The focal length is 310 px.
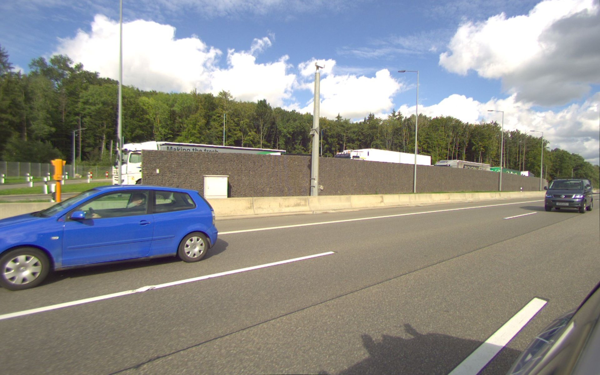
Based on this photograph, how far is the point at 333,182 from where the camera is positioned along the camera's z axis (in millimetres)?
23563

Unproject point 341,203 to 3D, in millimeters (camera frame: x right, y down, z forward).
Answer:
(2670, 1107, 18306)

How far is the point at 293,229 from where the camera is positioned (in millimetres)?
10167

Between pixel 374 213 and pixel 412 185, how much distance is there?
56.1ft

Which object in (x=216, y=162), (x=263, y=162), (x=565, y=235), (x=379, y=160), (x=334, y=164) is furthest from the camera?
(x=379, y=160)

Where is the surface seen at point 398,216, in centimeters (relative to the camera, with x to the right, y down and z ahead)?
(488, 148, 1472)

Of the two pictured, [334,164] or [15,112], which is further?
[15,112]

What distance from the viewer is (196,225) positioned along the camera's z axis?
5.90 m

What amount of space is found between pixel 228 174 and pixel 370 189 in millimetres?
13032

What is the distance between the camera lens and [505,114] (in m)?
47.3

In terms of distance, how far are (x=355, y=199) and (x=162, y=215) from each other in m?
15.0

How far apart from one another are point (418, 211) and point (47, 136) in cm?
8569

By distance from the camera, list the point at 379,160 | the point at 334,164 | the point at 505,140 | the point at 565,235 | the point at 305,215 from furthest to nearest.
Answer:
the point at 505,140 → the point at 379,160 → the point at 334,164 → the point at 305,215 → the point at 565,235

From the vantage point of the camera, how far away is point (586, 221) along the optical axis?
43.1 feet

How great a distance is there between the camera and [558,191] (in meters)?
18.8

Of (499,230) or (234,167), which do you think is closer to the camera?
(499,230)

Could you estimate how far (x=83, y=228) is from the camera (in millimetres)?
4773

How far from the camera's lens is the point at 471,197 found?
30.7 metres

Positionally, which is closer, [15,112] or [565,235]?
[565,235]

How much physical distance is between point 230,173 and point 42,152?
205 ft

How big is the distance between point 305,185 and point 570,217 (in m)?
14.3

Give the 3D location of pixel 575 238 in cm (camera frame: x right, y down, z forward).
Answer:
(795, 151, 882)

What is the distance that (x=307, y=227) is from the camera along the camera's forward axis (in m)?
10.5
